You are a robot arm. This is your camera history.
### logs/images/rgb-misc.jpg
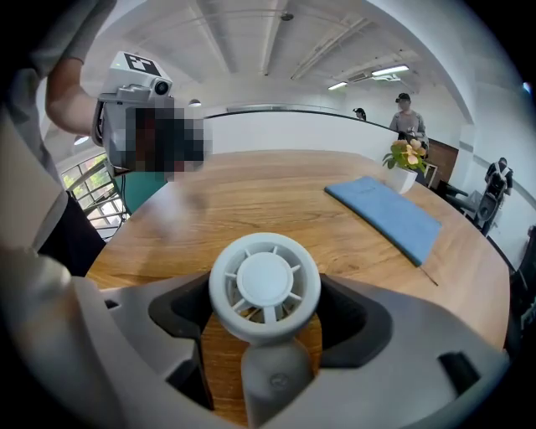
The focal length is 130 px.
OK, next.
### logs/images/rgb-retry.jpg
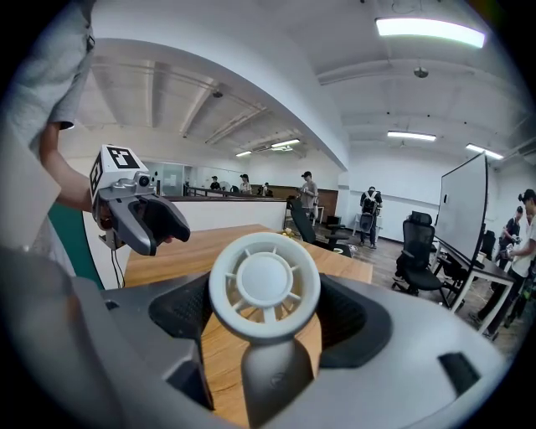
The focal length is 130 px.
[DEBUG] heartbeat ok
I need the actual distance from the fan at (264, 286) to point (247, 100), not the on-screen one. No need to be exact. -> 3.82 meters
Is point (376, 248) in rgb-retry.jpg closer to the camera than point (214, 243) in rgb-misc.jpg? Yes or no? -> no
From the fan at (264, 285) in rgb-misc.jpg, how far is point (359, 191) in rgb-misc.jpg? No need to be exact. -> 0.25 meters
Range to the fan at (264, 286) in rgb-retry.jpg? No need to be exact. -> 0.07 meters
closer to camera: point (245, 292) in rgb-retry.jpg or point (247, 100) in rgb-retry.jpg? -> point (245, 292) in rgb-retry.jpg
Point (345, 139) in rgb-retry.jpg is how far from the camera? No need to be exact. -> 3.18 meters
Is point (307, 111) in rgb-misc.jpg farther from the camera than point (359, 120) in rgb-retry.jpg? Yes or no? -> no
